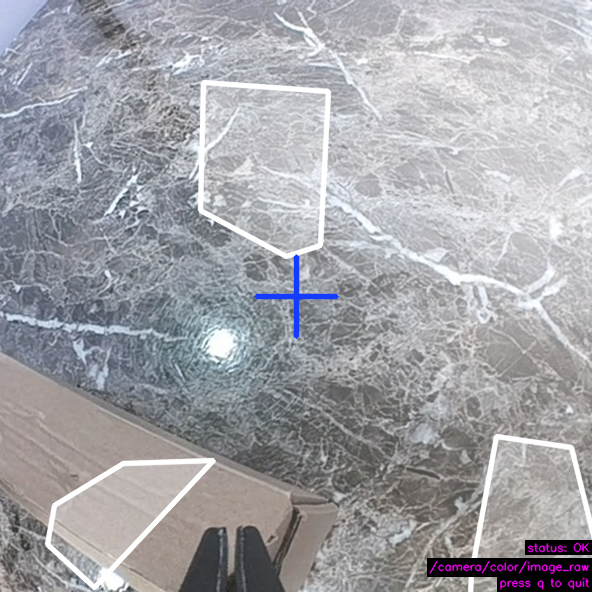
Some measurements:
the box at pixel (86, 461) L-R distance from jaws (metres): 0.051 left
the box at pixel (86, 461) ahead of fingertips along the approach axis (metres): 0.048
